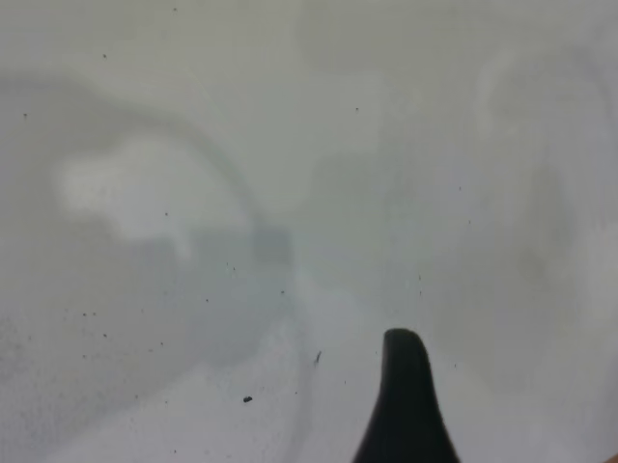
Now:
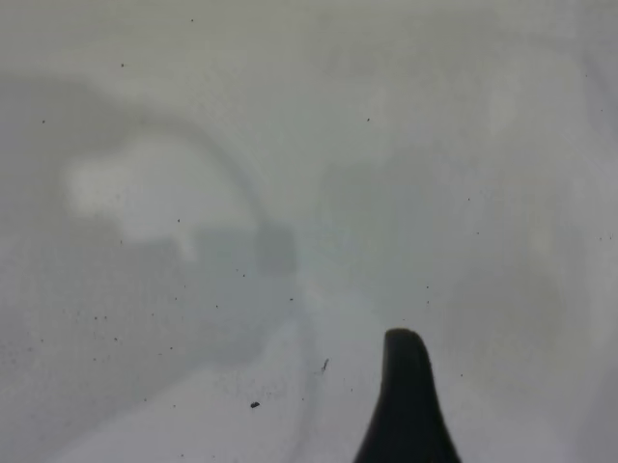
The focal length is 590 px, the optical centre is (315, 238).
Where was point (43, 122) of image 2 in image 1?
[34, 122]
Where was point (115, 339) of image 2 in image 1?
[109, 337]
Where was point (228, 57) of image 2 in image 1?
[219, 55]
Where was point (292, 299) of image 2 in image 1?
[285, 295]
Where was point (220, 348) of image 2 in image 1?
[214, 345]
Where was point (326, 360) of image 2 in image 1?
[319, 352]
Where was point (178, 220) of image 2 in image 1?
[170, 218]
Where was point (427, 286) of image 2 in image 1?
[419, 281]
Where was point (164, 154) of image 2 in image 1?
[156, 153]
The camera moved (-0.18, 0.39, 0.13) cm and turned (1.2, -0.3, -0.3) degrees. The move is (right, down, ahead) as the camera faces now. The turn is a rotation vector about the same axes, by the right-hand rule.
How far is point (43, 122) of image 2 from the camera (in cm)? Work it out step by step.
In image 1: (34, 122)
Lens distortion: small
Corrected for the turn = (34, 122) rotated by (-1.2, 0.3, 0.3) degrees = (39, 134)
Parallax in y = 134 - 122 = 12 px
Pixels from centre = 134 - 238 = -104 px
Depth = (focal length · move down - pixels from centre · move ahead) / parallax = (590 · 0.39 - (-104) · 0.13) / 12 = (230.1 - (-13.52)) / 12 = 243.62 / 12 = 20.3 cm
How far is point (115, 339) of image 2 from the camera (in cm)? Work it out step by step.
In image 1: (109, 337)
Lens distortion: small
Corrected for the turn = (109, 337) rotated by (-1.2, 0.3, 0.3) degrees = (111, 348)
Parallax in y = 348 - 339 = 9 px, too small to triangulate
Depth ≈ 22.5 cm
